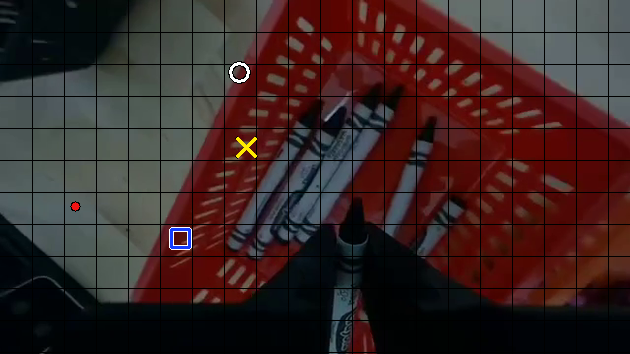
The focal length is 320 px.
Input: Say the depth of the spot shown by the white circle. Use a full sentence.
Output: In this image, the depth of the spot shown by the white circle is roughly 102 millimetres.
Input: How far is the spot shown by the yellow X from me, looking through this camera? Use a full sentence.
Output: In this image, the depth of the spot shown by the yellow X is roughly 129 millimetres.
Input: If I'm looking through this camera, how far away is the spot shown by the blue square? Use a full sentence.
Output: From where the picture was taken, the spot shown by the blue square is about 127 millimetres away.
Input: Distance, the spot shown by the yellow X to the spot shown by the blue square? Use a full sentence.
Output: The spot shown by the yellow X and the spot shown by the blue square are 45 millimetres apart.
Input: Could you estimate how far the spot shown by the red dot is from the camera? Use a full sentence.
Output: Measured from the camera, the spot shown by the red dot is 197 millimetres away.
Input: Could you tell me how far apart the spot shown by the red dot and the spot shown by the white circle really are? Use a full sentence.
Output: The Euclidean distance from the spot shown by the red dot to the spot shown by the white circle measures 166 millimetres.
